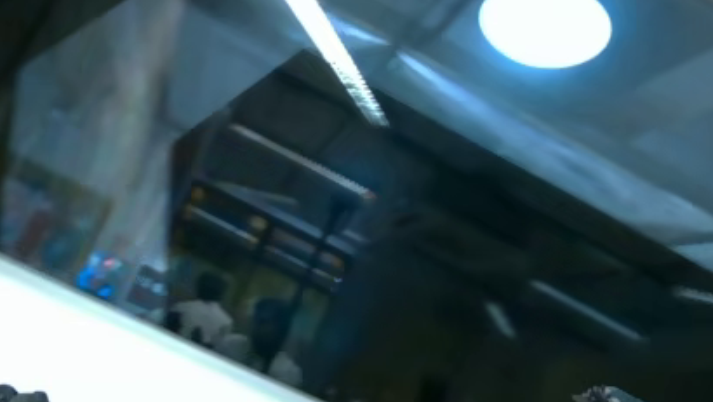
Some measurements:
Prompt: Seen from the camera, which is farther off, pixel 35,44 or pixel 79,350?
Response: pixel 35,44

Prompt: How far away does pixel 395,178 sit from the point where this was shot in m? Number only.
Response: 3.09

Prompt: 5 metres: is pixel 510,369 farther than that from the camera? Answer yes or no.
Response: no

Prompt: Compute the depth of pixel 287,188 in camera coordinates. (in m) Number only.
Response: 2.88

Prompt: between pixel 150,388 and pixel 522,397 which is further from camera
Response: pixel 522,397

